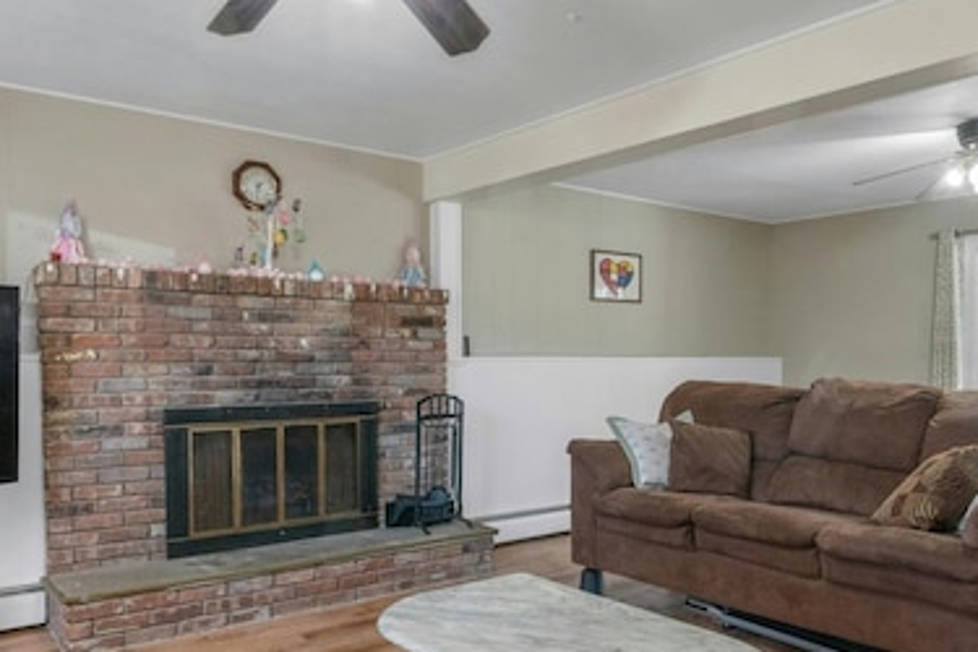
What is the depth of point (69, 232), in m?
3.641
